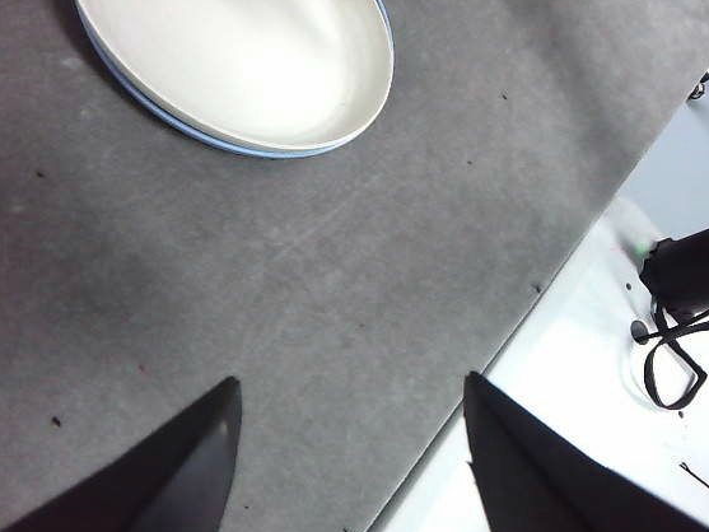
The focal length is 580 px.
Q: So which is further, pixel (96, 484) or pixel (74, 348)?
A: pixel (74, 348)
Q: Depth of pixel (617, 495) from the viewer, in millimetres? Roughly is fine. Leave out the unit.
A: 76
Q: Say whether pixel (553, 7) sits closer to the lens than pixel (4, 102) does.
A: no
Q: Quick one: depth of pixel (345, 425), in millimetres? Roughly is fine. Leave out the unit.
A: 331
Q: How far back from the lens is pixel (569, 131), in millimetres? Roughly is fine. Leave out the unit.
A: 499
